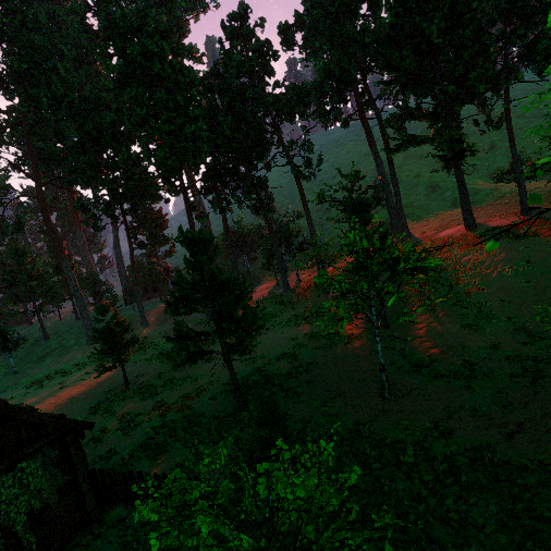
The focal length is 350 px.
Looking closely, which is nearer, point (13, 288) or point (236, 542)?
point (236, 542)

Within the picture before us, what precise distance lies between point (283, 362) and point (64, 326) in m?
37.7

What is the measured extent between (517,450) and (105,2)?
53.3 m

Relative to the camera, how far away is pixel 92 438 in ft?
62.4

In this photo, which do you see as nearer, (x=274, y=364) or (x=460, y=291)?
(x=274, y=364)

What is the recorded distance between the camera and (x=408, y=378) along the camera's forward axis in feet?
54.9

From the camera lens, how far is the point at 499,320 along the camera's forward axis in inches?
793

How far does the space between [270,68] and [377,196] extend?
18.8m

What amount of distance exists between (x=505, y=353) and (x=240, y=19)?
39355 millimetres

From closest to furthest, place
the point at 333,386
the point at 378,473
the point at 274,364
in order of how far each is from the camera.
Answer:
the point at 378,473 → the point at 333,386 → the point at 274,364

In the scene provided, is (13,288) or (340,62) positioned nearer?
(340,62)

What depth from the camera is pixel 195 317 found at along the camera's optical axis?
39770 millimetres

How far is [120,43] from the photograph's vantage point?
103 feet

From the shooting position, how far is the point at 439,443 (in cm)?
1239

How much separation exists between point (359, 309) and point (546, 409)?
7934mm

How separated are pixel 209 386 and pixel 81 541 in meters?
9.34

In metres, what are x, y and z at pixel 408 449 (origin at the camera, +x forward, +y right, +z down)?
(11.75, 4.55, 5.84)

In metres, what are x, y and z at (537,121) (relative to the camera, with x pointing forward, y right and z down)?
(51.21, 41.21, -24.19)

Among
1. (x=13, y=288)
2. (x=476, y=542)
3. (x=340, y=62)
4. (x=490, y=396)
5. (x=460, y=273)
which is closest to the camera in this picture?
(x=476, y=542)

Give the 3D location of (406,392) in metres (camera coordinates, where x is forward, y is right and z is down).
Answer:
(15.68, 6.01, 5.29)

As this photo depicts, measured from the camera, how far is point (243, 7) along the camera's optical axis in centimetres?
3605

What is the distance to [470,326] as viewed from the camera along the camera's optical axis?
20.4 m

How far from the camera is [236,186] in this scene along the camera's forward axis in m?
37.5
